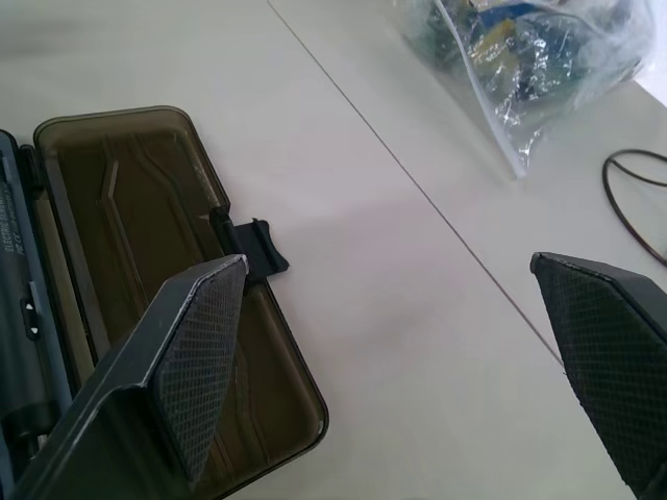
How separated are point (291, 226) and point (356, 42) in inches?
9.88

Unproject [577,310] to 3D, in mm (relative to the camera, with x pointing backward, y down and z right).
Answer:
(-83, 12, 51)

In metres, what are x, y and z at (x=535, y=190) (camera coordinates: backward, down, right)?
(-0.358, -0.052, 0.180)

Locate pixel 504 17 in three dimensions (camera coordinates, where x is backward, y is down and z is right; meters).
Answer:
(-0.377, -0.216, 0.163)

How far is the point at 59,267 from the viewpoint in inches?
7.59

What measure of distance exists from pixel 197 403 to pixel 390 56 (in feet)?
1.342

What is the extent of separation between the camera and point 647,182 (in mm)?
421

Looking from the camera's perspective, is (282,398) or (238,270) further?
(282,398)

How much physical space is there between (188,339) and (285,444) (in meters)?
0.125

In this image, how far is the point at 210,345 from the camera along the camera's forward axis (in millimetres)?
76

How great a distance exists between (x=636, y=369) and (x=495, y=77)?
0.342 metres

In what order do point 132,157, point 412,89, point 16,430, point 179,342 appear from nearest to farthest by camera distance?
point 179,342 < point 16,430 < point 132,157 < point 412,89

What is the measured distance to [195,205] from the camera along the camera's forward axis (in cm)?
23.2

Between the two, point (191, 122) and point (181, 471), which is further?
point (191, 122)

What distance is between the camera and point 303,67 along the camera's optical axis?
0.356 m

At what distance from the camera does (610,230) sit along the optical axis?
1.167 feet

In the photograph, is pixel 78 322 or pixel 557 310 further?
pixel 78 322

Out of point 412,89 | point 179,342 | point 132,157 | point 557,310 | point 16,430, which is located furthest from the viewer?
point 412,89

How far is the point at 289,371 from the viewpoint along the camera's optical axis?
0.628 feet

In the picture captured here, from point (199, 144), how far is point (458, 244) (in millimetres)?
186

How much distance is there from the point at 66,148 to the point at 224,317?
0.203m

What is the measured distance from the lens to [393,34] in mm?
429

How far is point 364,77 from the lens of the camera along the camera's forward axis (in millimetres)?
375
